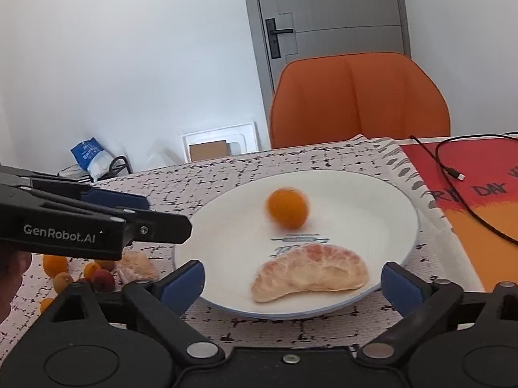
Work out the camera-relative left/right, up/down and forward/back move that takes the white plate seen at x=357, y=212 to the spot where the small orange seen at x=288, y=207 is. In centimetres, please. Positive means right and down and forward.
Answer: [-6.7, -0.6, -0.5]
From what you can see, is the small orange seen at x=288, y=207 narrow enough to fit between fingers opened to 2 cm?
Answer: No
